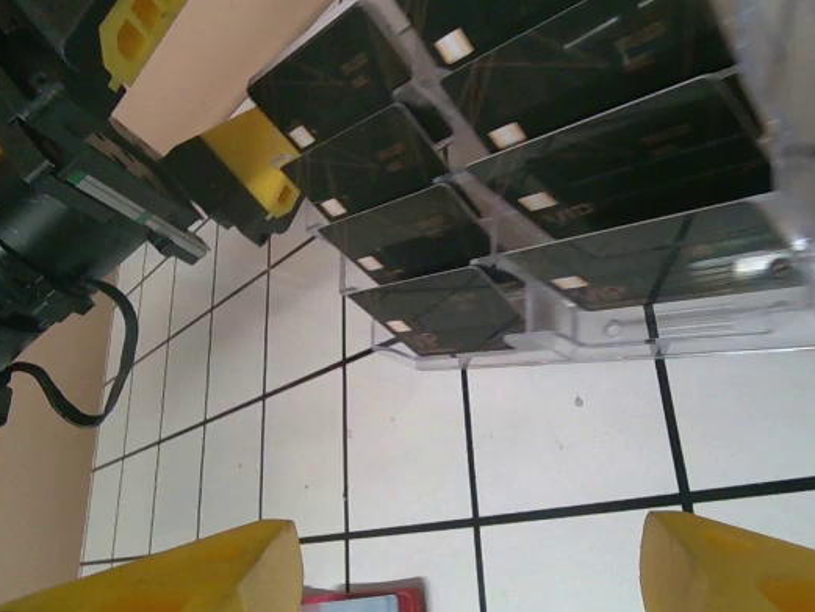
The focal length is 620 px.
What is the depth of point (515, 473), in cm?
26.4
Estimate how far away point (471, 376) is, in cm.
29.4
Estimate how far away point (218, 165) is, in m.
0.29
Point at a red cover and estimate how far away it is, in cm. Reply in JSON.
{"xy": [412, 598], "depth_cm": 28.8}
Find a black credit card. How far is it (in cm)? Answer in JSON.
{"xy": [426, 234], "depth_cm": 25.0}
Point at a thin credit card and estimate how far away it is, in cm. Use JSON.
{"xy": [380, 160], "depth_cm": 23.7}
